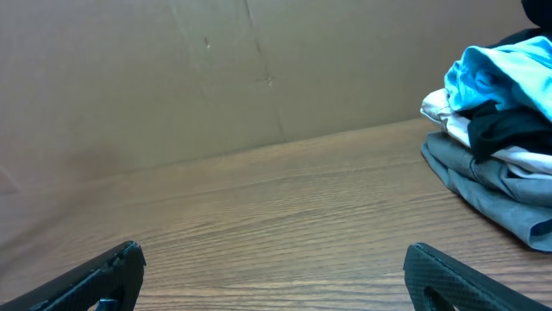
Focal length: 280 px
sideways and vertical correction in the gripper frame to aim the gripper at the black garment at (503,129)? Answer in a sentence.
Move 23.7 centimeters to the right and 2.4 centimeters down.
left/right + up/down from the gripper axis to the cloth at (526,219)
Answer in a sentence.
To line the gripper up with the cloth at (526,219) in its own frame, it should move 23.6 centimeters to the right and 9.3 centimeters down.
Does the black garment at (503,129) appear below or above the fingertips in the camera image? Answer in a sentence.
The black garment at (503,129) appears above the fingertips in the camera image.
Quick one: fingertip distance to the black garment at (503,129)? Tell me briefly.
Around 31.2 centimeters to the black garment at (503,129).
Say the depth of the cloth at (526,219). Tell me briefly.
Depth: 26.0 centimeters.
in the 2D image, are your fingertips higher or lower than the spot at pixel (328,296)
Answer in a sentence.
In the 2D image, the fingertips appear higher than the spot at pixel (328,296).
